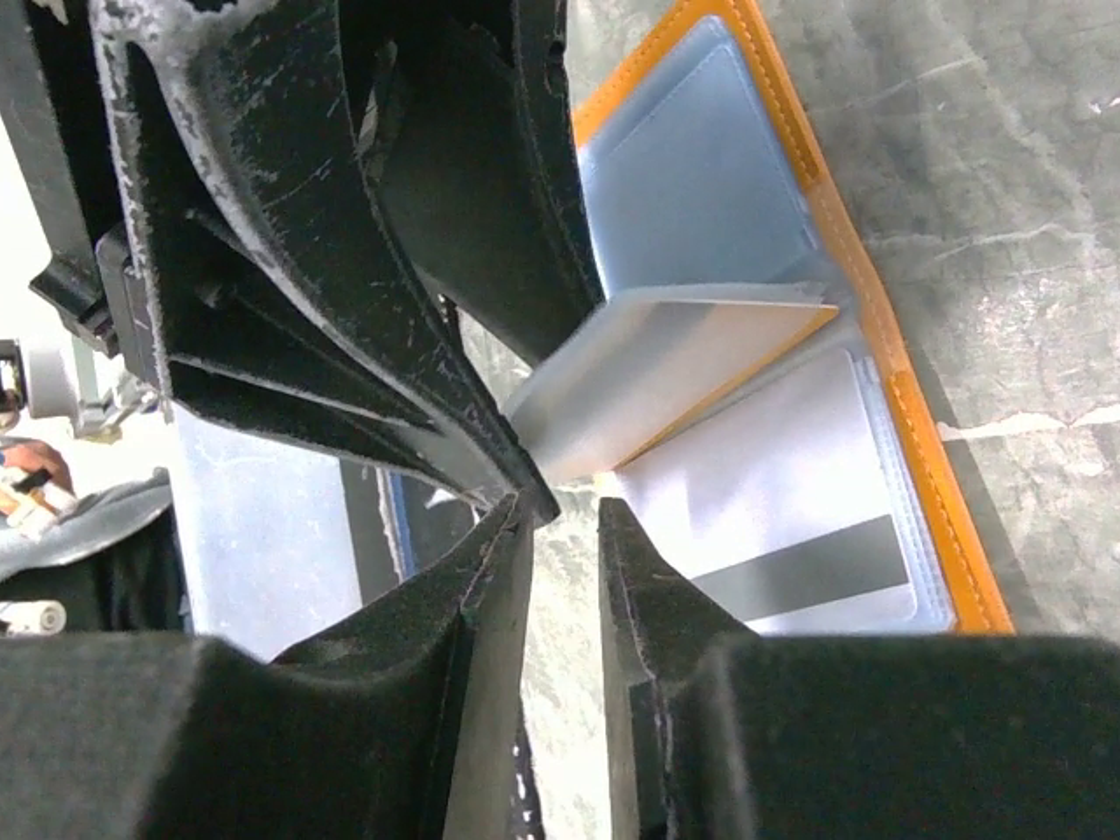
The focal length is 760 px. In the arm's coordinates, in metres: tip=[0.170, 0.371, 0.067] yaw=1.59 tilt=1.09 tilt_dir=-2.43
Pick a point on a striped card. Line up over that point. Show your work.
Striped card: at (790, 564)
Going straight down, the gripper lands at: (742, 477)
Gap right in the image ≈ 0.015 m
Gap up in the image ≈ -0.017 m
Image right, in the arm's axes = (cos(yaw), sin(yaw)) = (cos(1.59), sin(1.59)) = (-0.019, 1.000)
Image up, in the arm's axes = (-sin(yaw), cos(yaw)) = (-1.000, -0.019)
Move = gap right × image right + gap up × image up = 0.015 × (-0.019, 1.000) + (-0.017) × (-1.000, -0.019) = (0.017, 0.015) m
Goal = tip + move = (0.170, 0.371) + (0.017, 0.015) = (0.187, 0.386) m
Length of the move = √(0.017² + 0.015²) = 0.023 m
Lined up to begin with (within 0.02 m)? 0.023 ≥ 0.02, so no
